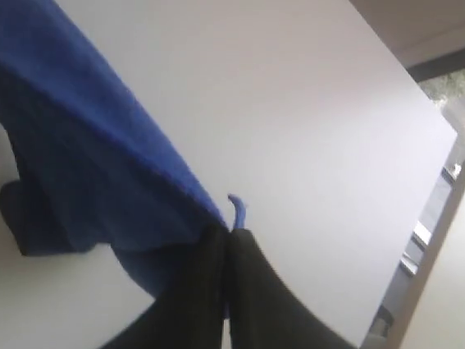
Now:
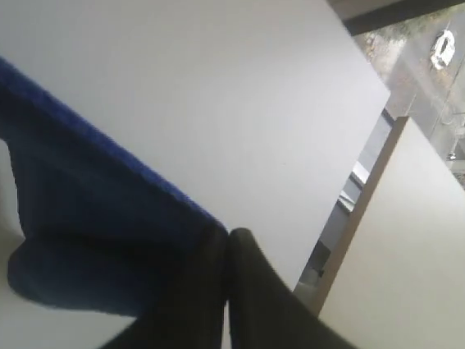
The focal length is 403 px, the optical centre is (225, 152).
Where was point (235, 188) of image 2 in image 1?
[299, 230]
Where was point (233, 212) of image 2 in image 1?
[297, 255]
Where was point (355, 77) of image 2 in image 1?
[418, 122]
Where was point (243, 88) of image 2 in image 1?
[307, 128]
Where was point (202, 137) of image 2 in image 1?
[267, 175]
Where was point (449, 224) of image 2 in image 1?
out of view
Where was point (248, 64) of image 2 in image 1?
[311, 105]
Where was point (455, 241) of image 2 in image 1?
out of view
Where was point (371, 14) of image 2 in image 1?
[422, 66]
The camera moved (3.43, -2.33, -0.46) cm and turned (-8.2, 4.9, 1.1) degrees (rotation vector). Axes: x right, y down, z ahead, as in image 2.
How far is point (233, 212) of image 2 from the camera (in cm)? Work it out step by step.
In image 1: (297, 255)
Lens distortion: small
Without the rotation = (297, 255) rotated by (8.2, -4.9, -1.1) degrees = (262, 193)
Parallax in x = 262 − 233 = 29 px
Pixels from centre = 262 − 225 = 37 px
Depth = (focal length × move right − pixels from centre × move ahead) ÷ parallax = (403 × 3.43 − 37 × (-0.46)) ÷ 29 = (1382.29 − (-17.02)) ÷ 29 = 1399.31 ÷ 29 = 48.3 cm
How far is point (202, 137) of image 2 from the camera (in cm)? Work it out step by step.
In image 1: (267, 175)
Lens distortion: small
Without the rotation = (267, 175) rotated by (8.2, -4.9, -1.1) degrees = (232, 117)
Parallax in x = 232 − 202 = 30 px
Pixels from centre = 232 − 225 = 7 px
Depth = (focal length × move right − pixels from centre × move ahead) ÷ parallax = (403 × 3.43 − 7 × (-0.46)) ÷ 30 = (1382.29 − (-3.22)) ÷ 30 = 1385.51 ÷ 30 = 46.2 cm
